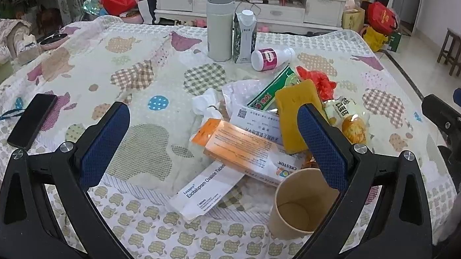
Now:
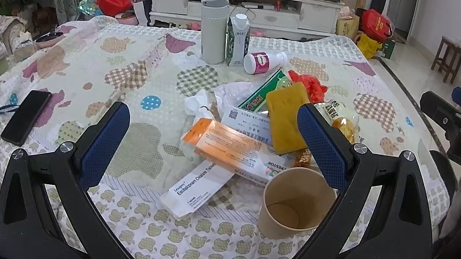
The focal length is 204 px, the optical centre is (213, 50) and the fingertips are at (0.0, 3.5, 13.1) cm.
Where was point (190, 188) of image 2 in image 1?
[200, 190]
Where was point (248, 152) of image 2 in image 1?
[258, 152]
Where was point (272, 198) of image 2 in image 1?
[283, 199]
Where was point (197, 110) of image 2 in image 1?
[205, 110]
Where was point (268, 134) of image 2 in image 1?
[278, 133]
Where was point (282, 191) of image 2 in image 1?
[292, 192]
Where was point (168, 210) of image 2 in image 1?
[177, 213]
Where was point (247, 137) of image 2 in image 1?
[257, 137]
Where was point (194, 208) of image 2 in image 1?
[204, 210]
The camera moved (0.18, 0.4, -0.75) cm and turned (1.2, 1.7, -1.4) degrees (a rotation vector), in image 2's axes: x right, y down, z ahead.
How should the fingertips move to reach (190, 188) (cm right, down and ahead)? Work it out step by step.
Match in image 1: (200, 190)
Lens distortion: too large to triangulate
Estimated depth ≈ 20.4 cm
Right of the camera ≈ -2.8 cm
Down from the camera ≈ 16.6 cm
Offset = (right, down, depth) − fingertips = (-2.8, 16.6, 20.4) − (0.0, 3.5, 13.1) = (-2.8, 13.1, 7.3) cm
Between the fingers? no
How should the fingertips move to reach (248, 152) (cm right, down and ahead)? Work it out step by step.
Match in image 1: (258, 152)
Lens distortion: too large to triangulate
Estimated depth ≈ 24.2 cm
Right of the camera ≈ 4.6 cm
Down from the camera ≈ 13.4 cm
Offset = (right, down, depth) − fingertips = (4.6, 13.4, 24.2) − (0.0, 3.5, 13.1) = (4.6, 9.9, 11.1) cm
Between the fingers? no
